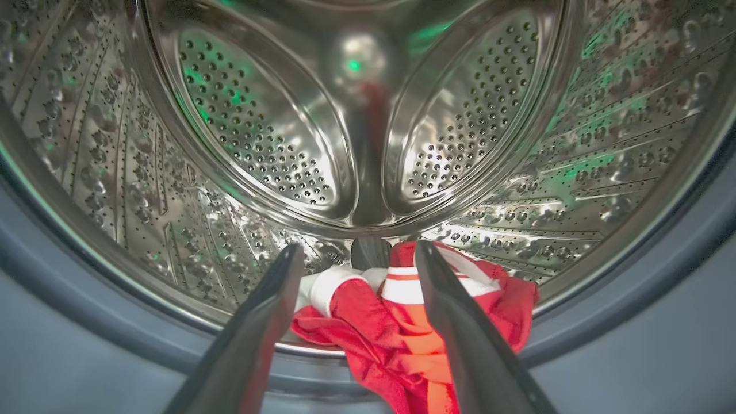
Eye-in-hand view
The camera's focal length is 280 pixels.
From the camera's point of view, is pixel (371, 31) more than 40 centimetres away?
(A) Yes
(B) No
B
